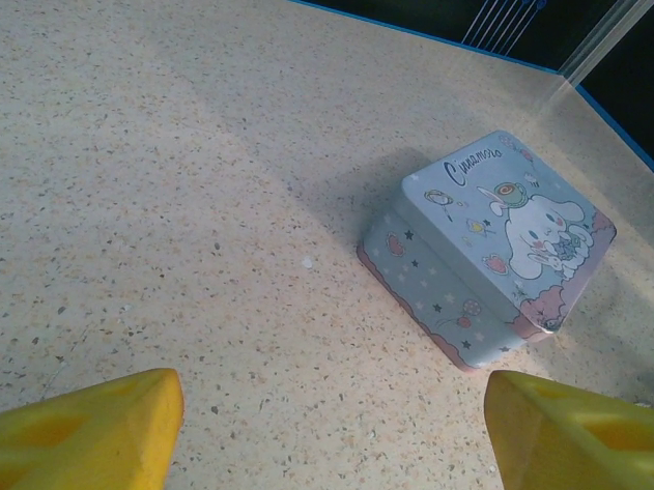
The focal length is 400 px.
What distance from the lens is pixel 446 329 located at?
0.27m

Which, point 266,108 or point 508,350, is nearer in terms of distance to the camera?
point 508,350

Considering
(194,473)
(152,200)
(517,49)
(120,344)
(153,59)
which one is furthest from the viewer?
(517,49)

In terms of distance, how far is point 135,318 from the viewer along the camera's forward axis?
8.79 inches

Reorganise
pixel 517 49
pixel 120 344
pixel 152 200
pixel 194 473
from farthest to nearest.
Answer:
pixel 517 49 > pixel 152 200 > pixel 120 344 > pixel 194 473

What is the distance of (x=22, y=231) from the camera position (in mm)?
229

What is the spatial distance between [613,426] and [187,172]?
28.8cm

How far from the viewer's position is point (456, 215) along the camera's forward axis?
258 millimetres

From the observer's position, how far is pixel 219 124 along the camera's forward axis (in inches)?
13.45

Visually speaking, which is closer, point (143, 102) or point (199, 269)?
point (199, 269)

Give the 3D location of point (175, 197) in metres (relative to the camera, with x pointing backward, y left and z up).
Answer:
(-0.281, 0.106, 0.033)

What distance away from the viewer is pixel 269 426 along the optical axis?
0.21m

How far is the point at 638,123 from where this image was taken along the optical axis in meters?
0.73

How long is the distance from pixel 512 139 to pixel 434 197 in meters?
0.14

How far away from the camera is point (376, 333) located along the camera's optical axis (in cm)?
27.4

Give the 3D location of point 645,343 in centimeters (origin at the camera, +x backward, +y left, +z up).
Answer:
(-37.3, -29.7, -9.2)

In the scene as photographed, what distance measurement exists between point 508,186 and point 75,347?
0.977ft

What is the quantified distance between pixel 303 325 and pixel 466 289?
0.343ft

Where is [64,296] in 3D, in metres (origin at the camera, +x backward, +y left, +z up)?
(-0.216, 0.142, -0.028)

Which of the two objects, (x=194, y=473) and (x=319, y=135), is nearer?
(x=194, y=473)

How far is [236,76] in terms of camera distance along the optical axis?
1.287 feet

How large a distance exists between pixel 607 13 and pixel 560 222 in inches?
27.42

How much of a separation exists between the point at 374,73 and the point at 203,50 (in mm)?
210
